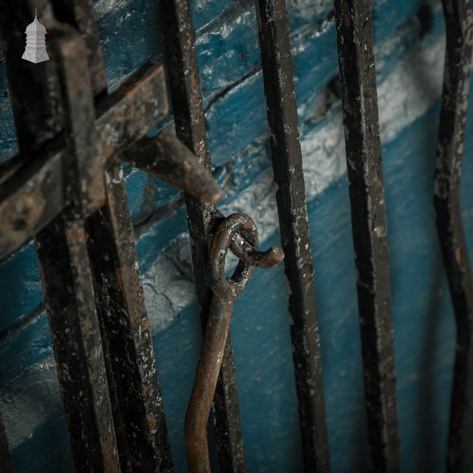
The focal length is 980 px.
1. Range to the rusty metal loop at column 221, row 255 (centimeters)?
63.4 centimeters
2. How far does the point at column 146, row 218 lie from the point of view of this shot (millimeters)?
702 millimeters
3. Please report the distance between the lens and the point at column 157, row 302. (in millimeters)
728 millimeters
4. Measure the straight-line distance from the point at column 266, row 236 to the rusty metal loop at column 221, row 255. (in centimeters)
15.8 centimeters
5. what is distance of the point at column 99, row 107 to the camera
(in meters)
0.528 meters
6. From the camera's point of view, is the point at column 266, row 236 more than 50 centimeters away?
yes
